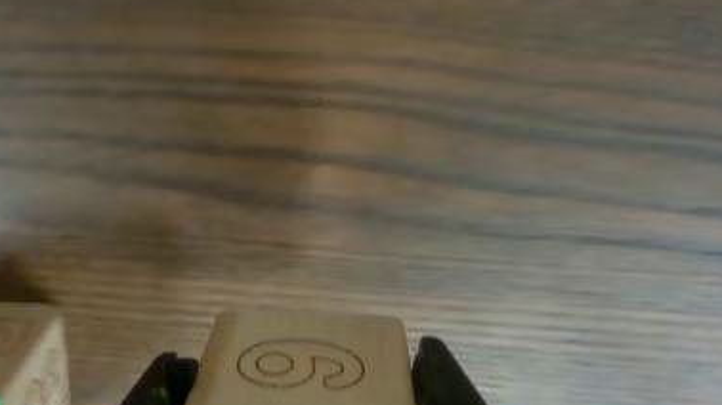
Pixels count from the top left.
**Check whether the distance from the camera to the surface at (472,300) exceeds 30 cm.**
No.

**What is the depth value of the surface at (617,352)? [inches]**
5.7 in, roughly.

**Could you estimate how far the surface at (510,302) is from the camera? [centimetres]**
That's 13.7 cm.

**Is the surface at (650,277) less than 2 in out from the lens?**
No.

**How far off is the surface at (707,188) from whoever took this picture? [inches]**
Depth: 5.2 in.

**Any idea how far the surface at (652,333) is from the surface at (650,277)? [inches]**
Looks like 0.5 in.

